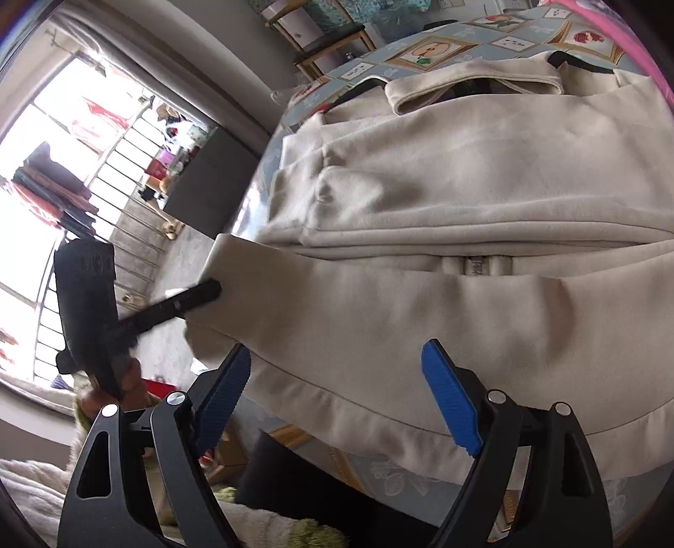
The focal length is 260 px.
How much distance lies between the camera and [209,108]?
1.160 m

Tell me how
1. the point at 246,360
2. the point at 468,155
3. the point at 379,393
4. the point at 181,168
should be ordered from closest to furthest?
the point at 246,360
the point at 379,393
the point at 468,155
the point at 181,168

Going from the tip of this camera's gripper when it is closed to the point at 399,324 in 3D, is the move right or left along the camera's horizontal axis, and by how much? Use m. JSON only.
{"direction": "right", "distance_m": 0.038}

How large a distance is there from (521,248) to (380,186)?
112 millimetres

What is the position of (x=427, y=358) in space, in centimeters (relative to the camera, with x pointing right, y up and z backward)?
(4.1, -3.4, -10.4)

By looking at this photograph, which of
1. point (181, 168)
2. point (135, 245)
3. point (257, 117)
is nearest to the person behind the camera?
point (181, 168)

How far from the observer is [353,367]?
0.506ft

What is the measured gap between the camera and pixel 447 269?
0.493 ft

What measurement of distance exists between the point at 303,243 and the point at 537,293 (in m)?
0.168

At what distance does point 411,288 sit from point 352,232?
2.23 inches

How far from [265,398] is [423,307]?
0.434ft

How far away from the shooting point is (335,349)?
16.5cm

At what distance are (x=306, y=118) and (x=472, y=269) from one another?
370 mm

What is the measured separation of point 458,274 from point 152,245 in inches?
103.50

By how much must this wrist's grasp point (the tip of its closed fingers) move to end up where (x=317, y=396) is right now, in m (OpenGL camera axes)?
(-0.012, -0.040, -0.031)

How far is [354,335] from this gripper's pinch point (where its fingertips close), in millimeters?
35

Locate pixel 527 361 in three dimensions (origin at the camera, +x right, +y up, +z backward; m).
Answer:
(0.097, -0.041, -0.099)

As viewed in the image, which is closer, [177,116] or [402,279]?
[402,279]

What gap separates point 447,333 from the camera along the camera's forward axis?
0.430 ft

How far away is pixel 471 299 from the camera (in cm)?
13.1

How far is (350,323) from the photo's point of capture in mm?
167

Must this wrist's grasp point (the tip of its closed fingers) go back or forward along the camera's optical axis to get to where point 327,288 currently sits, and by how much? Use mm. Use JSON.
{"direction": "forward", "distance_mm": 57}

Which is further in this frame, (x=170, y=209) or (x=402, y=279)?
(x=170, y=209)

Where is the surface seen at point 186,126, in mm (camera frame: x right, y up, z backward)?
(-859, 896, -1156)

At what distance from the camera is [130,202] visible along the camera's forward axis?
70.52 inches

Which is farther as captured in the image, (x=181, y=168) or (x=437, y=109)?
(x=181, y=168)

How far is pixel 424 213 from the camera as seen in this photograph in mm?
148
